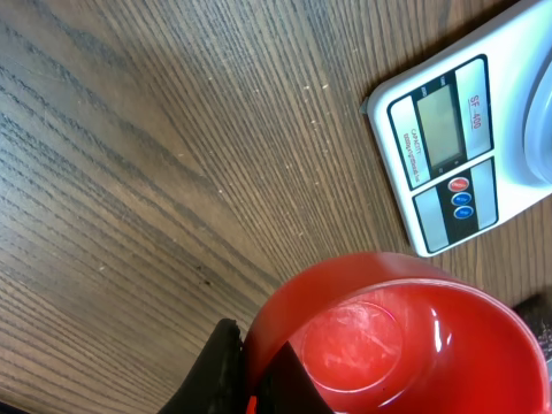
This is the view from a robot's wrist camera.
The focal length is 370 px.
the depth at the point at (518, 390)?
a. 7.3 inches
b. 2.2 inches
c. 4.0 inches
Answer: c
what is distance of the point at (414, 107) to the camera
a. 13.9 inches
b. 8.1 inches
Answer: b
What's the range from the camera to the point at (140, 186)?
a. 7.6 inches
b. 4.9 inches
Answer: a
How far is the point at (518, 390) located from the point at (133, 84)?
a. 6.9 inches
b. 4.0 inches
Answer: a
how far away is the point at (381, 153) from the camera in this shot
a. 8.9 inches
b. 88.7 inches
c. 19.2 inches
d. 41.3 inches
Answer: a
